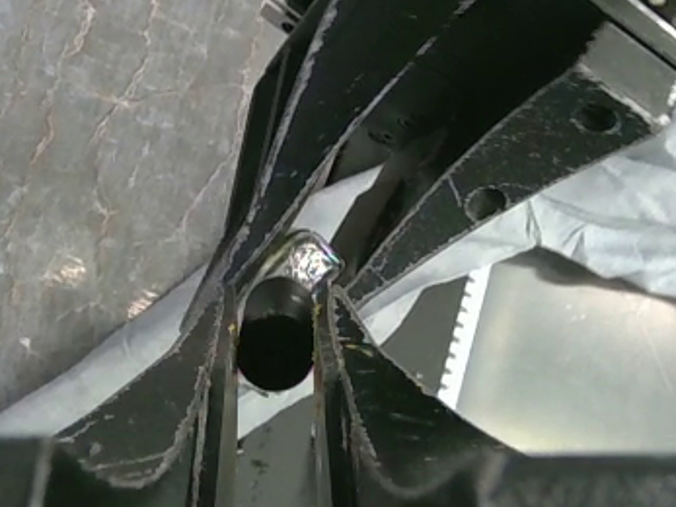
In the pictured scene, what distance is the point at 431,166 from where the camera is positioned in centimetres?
17.9

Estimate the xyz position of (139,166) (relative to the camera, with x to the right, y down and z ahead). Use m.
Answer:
(-0.118, -0.052, 0.445)

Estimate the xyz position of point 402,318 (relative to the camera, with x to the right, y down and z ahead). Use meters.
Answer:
(0.038, 0.039, 0.467)

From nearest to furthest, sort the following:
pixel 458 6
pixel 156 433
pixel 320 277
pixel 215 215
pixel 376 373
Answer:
pixel 156 433 < pixel 376 373 < pixel 458 6 < pixel 320 277 < pixel 215 215

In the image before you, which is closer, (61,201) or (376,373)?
(376,373)

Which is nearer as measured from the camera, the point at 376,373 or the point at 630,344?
the point at 376,373

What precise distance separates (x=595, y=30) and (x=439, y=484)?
0.119 metres

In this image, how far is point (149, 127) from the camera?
452 mm

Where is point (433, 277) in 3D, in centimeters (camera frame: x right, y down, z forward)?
(5.5, 1.4, 45.0)

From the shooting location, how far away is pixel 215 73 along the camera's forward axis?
1.571 ft

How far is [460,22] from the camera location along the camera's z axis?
0.517 feet

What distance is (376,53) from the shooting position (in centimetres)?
15.0

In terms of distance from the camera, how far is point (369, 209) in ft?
0.673

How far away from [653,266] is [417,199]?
452mm

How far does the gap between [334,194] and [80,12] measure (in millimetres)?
190

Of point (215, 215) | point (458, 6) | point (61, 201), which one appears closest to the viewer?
point (458, 6)

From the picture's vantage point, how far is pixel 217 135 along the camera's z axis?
0.471 metres

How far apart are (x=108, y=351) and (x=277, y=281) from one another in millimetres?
242

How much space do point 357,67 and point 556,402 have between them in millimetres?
438

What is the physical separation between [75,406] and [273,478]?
13.2cm

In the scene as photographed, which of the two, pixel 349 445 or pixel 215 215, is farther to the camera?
pixel 215 215

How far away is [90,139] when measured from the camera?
435 mm

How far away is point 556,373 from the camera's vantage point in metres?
0.547
